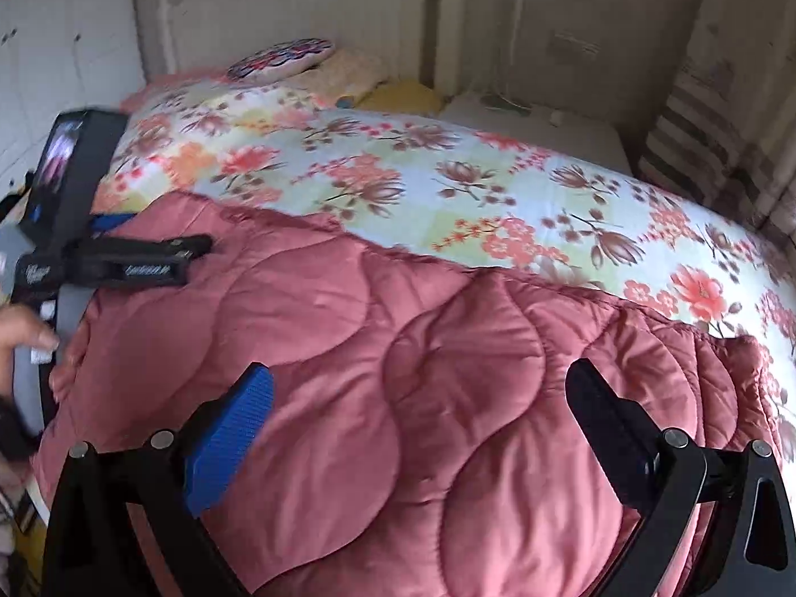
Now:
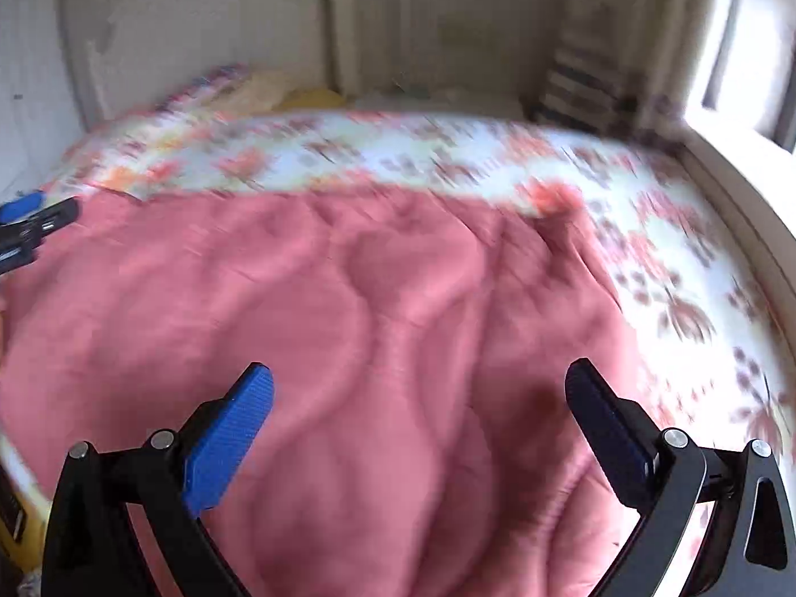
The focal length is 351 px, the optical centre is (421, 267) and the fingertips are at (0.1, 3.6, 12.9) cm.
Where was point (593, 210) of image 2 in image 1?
[730, 312]
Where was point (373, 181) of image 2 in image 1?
[533, 240]
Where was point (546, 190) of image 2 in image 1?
[696, 286]
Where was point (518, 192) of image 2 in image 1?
[675, 286]
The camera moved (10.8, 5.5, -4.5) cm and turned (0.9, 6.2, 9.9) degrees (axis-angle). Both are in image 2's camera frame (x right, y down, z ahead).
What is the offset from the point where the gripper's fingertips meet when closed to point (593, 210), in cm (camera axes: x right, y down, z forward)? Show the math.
Same point in image 1: (730, 312)
Lens distortion: too large to triangulate
Depth by eye ≈ 31.5 cm
Right of the camera ≈ 17.0 cm
Down from the camera ≈ -5.6 cm
From the fingertips = (right, down, depth) - fingertips = (17.0, -5.6, 31.5) - (0.1, 3.6, 12.9) = (16.9, -9.2, 18.6) cm
Would closing now pinch that exact spot? no
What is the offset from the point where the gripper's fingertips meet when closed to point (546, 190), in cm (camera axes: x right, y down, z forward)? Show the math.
Same point in image 1: (696, 286)
Lens distortion: too large to triangulate
Depth by eye ≈ 33.8 cm
Right of the camera ≈ 12.8 cm
Down from the camera ≈ -7.9 cm
From the fingertips = (right, down, depth) - fingertips = (12.8, -7.9, 33.8) - (0.1, 3.6, 12.9) = (12.7, -11.5, 20.9) cm
Would closing now pinch that exact spot? no
